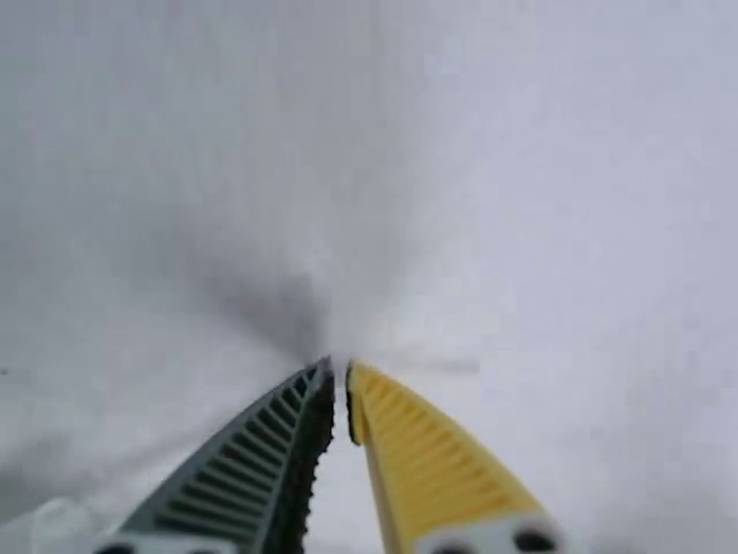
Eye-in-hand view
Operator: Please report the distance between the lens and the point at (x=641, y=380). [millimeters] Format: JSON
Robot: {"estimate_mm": 148}
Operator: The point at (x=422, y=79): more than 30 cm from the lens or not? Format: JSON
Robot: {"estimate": false}
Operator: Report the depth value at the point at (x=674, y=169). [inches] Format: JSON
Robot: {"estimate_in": 5.3}
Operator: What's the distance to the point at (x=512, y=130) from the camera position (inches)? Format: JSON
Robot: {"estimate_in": 5.0}
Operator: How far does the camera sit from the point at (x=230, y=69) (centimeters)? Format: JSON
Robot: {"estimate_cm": 11.3}
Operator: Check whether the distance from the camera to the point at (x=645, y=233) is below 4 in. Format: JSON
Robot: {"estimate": false}
